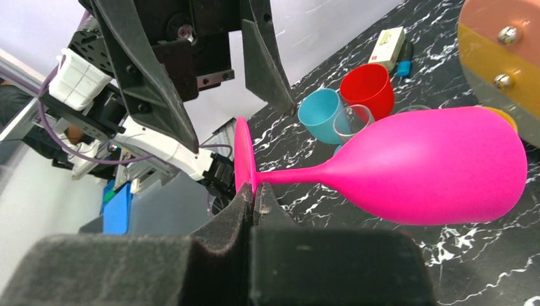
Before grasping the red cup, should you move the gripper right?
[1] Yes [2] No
1
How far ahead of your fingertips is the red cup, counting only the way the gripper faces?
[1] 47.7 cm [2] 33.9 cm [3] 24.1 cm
2
